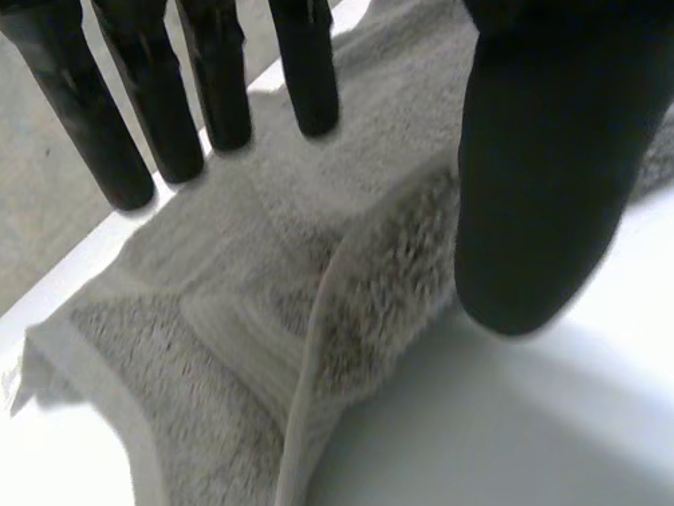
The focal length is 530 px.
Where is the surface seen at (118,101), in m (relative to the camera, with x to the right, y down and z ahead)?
(-0.264, -0.183, 0.620)

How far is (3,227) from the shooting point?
0.583m

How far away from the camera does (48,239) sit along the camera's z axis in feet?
2.001

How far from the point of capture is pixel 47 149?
1.943 ft

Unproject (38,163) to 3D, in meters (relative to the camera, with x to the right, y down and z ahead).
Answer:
(-0.348, -0.105, 0.589)

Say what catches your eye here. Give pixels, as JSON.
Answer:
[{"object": "towel", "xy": [369, 299]}]

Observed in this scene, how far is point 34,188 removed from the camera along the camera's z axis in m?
0.592

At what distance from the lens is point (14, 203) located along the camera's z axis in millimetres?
584

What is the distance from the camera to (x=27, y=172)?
58.5 centimetres

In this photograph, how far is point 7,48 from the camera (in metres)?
0.553

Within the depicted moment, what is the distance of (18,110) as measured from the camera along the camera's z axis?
56.9cm
